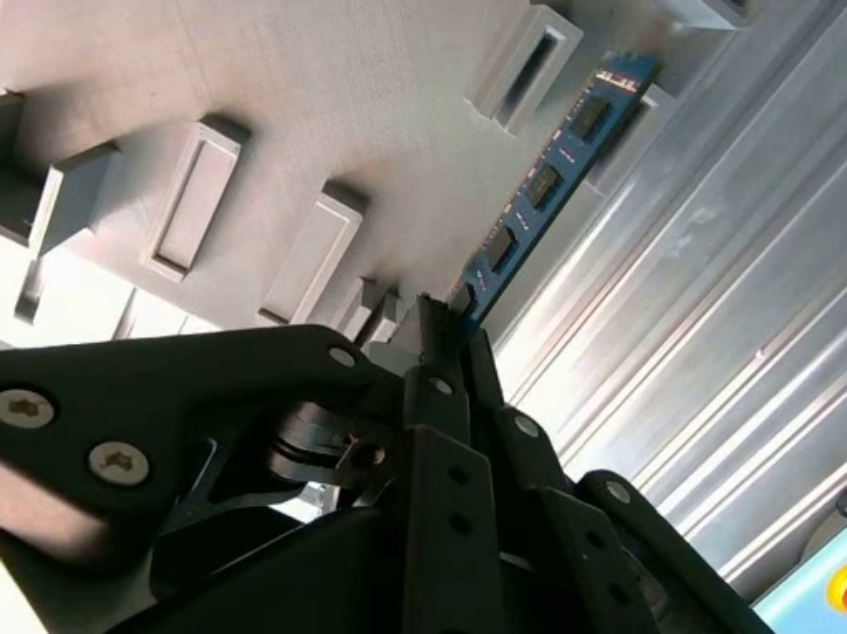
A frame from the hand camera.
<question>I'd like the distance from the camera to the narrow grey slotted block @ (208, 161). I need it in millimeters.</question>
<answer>Approximately 226 millimeters</answer>
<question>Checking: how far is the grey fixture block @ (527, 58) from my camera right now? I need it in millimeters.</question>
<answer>Approximately 197 millimeters</answer>
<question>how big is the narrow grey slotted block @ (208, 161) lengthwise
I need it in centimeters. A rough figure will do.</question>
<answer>Approximately 6 centimeters</answer>
